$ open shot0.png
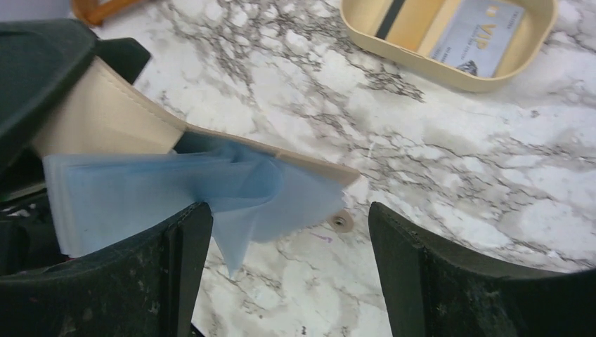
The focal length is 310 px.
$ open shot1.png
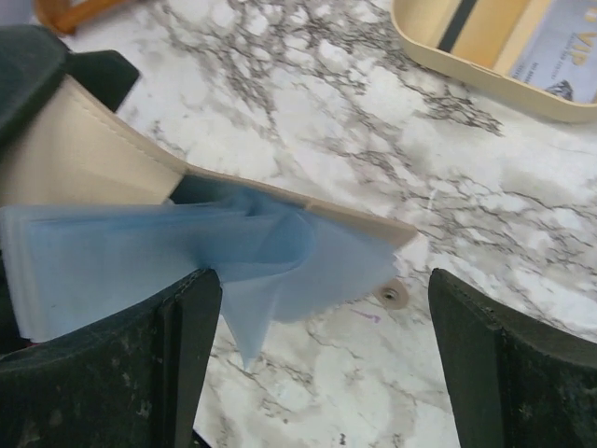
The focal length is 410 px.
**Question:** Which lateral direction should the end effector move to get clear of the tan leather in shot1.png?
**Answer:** right

